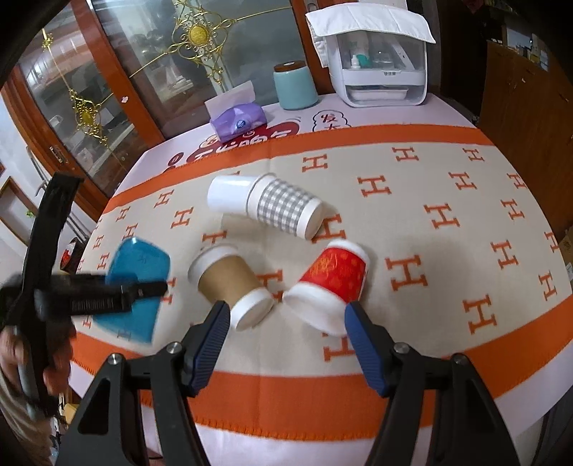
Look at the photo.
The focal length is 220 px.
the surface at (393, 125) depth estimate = 0.392 m.
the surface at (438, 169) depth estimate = 0.299 m.
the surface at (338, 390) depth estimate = 0.182 m.
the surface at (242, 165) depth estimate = 0.421 m.
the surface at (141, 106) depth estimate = 0.552 m.
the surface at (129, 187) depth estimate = 0.558 m.
